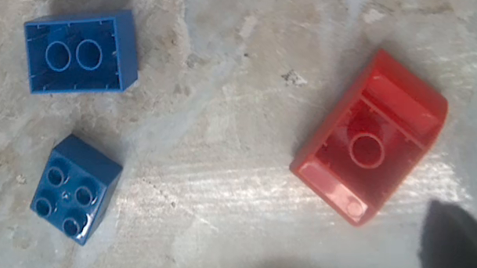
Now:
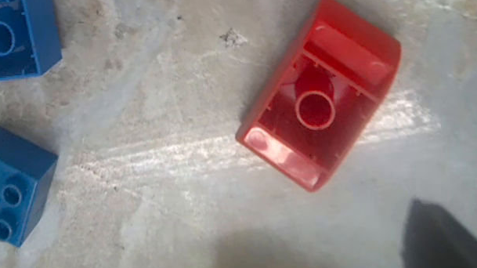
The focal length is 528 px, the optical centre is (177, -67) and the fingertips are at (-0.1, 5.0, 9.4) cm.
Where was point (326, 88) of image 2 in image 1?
[377, 132]
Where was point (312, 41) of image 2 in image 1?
[368, 88]
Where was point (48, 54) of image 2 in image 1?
[129, 73]
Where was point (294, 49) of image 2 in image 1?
[350, 95]
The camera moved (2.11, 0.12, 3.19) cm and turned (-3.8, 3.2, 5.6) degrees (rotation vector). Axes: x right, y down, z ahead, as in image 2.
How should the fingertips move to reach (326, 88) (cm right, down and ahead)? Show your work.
In image 1: (377, 132)
Lens distortion: small
With the camera's turn undone = (377, 132) rotated by (3.8, -3.2, -5.6) degrees = (356, 71)
Shift in x = 356 - 326 = 30 px
Pixels from centre = 356 - 177 = 179 px
Depth = (focal length * move right - pixels from centre * move ahead) / shift = (528 * 2.11 - 179 * 3.19) / 30 = (1114.08 - 571.01) / 30 = 543.07 / 30 = 18.1 cm
Right of the camera ≈ 5.1 cm
Down from the camera ≈ 5.0 cm
Offset = (right, down, depth) - fingertips = (5.1, 5.0, 18.1) - (-0.1, 5.0, 9.4) = (5.2, 0.0, 8.7) cm
Would the fingertips close on that exact spot? no
